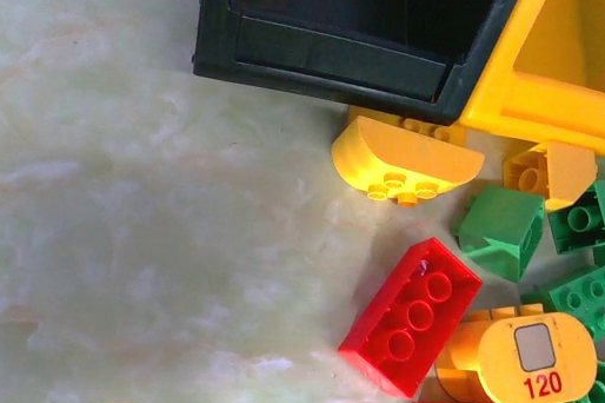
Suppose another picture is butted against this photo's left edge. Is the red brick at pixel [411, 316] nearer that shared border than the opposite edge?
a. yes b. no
b
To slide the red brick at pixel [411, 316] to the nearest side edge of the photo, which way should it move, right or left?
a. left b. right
b
